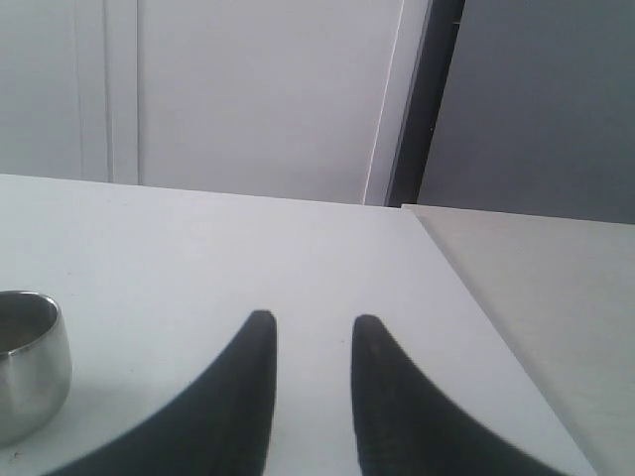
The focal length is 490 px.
Compared with the surface at (592, 431), is the surface at (361, 23) closer to the camera? -> No
how far between the surface at (592, 431) and the surface at (361, 23)
In cm, please. -> Approximately 68.8 cm
How far off is the surface at (210, 115) from whoever took this picture? In cm, please. -> Approximately 88.7 cm
Between the surface at (210, 115) and the surface at (16, 105), what's the distance? In cm, please. -> Approximately 33.0 cm
Which is farther from the spot the photo was taken from, the surface at (437, 317) or the surface at (593, 234)? -> The surface at (593, 234)
I'm wondering how far the surface at (437, 317) is from the surface at (593, 234). In cm, please. -> Approximately 42.4 cm
For my depth test, please say which of the surface at (16, 105) and the surface at (174, 229) is the farther object. -> The surface at (16, 105)
